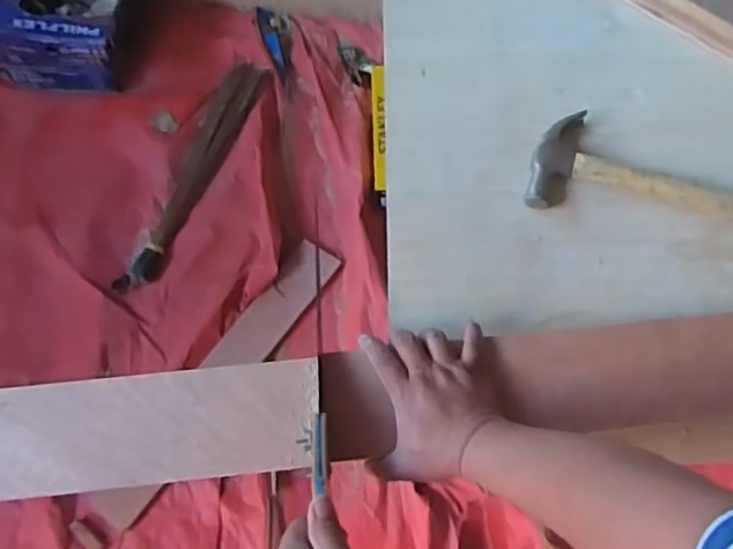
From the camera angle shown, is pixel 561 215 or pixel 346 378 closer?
pixel 346 378

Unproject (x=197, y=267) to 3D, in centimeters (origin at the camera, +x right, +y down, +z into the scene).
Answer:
(-37.3, -1.7, 152.2)

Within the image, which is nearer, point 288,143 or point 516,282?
point 516,282

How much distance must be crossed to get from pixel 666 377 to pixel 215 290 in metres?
1.087

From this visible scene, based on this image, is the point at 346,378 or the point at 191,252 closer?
the point at 346,378

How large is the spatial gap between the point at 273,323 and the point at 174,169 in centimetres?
45.6

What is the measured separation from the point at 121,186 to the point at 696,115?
127.1 cm

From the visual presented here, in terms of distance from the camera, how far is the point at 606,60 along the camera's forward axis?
0.753 metres

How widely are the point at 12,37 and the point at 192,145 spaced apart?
0.433 metres

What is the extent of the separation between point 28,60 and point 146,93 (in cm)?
25.2

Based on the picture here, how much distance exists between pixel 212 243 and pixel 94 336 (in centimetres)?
31.5

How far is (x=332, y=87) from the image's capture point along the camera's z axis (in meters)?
1.641

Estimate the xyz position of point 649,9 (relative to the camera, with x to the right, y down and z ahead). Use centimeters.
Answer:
(35.1, -32.7, 76.5)

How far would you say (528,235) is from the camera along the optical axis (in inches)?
27.56

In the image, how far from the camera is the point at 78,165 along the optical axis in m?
1.589

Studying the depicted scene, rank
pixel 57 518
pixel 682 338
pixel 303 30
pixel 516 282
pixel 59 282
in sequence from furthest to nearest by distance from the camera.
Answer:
pixel 303 30
pixel 59 282
pixel 57 518
pixel 516 282
pixel 682 338

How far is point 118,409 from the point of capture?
65.0 cm

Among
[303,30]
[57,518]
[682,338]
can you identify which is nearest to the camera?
[682,338]

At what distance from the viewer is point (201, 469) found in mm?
622

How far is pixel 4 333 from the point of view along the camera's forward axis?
1.492 metres

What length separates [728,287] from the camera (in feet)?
2.208

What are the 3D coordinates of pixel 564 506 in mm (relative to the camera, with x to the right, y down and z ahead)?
(134, 155, 425)

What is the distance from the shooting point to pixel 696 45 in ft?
2.447
